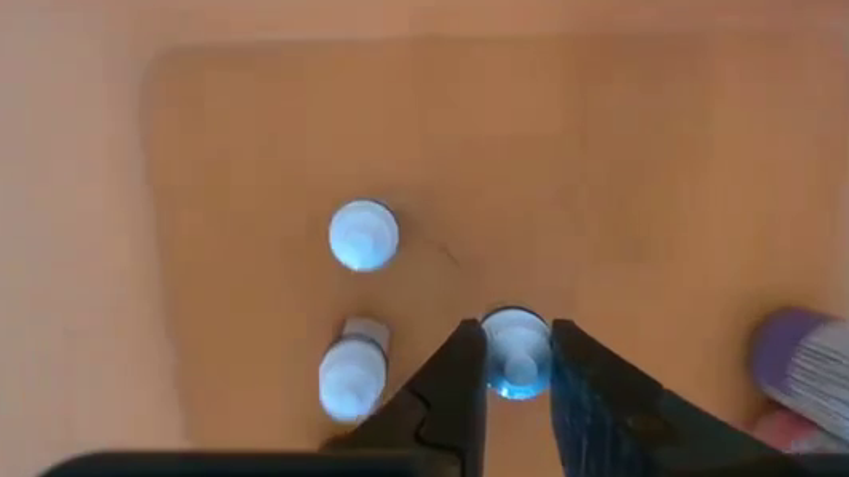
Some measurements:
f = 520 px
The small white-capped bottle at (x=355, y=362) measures 0.017 m across.
